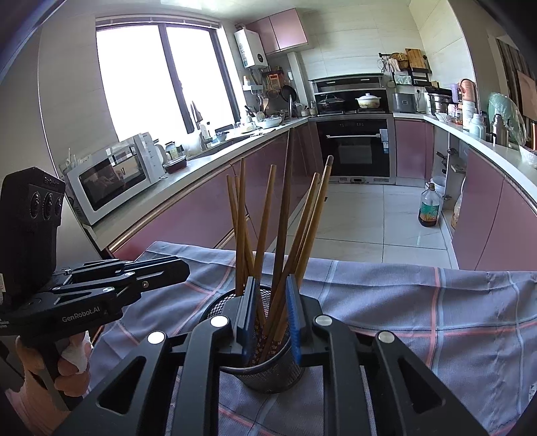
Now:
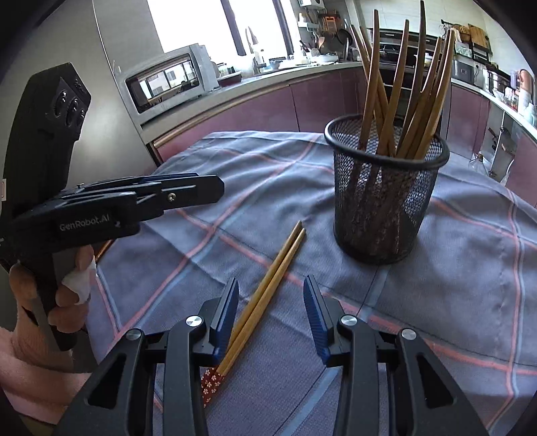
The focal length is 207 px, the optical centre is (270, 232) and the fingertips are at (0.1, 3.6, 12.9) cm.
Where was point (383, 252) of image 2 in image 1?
[269, 387]
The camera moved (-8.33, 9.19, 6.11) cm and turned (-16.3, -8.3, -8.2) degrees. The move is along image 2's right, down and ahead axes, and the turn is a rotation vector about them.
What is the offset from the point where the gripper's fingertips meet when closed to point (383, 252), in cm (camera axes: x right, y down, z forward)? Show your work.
Same point in image 1: (269, 387)
Lens distortion: too large to triangulate
Depth ≈ 14.2 cm
Right of the camera ≈ 8.8 cm
Down from the camera ≈ 1.5 cm
Offset = (right, down, depth) − fingertips = (8.8, 1.5, 14.2) − (0.1, 3.6, 12.9) = (8.7, -2.1, 1.3) cm
Between the fingers? no
